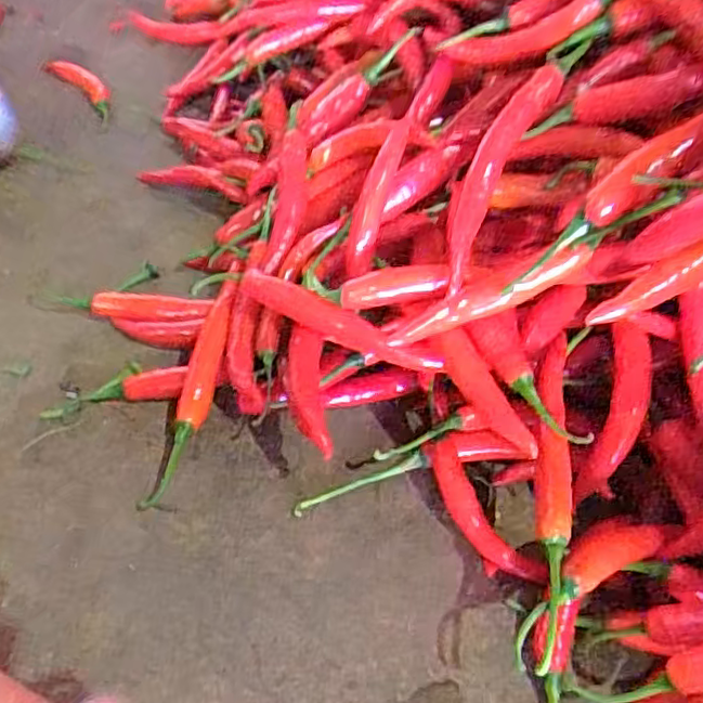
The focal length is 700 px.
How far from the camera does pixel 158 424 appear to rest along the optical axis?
452mm

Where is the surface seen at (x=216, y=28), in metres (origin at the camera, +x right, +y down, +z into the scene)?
(-0.141, -0.335, 0.725)

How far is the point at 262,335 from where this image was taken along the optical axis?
45.0 centimetres

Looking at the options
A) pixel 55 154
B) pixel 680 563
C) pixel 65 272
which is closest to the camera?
pixel 680 563

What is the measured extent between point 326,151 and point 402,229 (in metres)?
0.083

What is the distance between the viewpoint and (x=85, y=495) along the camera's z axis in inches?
16.39

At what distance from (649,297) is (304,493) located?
0.222 meters

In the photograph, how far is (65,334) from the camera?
49.4 centimetres

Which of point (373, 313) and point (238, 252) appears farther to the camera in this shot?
point (238, 252)

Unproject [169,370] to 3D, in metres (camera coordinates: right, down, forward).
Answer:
(-0.120, 0.013, 0.457)

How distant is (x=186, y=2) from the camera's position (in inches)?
29.63

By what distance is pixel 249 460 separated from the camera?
0.434m

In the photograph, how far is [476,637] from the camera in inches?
14.47

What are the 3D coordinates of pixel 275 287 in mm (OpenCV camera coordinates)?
(-47, -39, 428)

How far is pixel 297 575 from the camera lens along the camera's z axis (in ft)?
1.272

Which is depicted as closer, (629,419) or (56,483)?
(629,419)

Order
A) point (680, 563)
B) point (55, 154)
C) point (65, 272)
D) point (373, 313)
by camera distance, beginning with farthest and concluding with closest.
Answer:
point (55, 154)
point (65, 272)
point (373, 313)
point (680, 563)

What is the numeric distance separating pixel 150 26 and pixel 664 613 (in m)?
0.767

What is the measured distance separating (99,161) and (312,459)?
383 millimetres

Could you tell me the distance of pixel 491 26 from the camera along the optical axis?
1.472 feet

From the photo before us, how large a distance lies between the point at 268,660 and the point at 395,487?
123mm

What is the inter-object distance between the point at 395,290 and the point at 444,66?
0.169 m

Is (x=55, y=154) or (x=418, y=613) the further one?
(x=55, y=154)
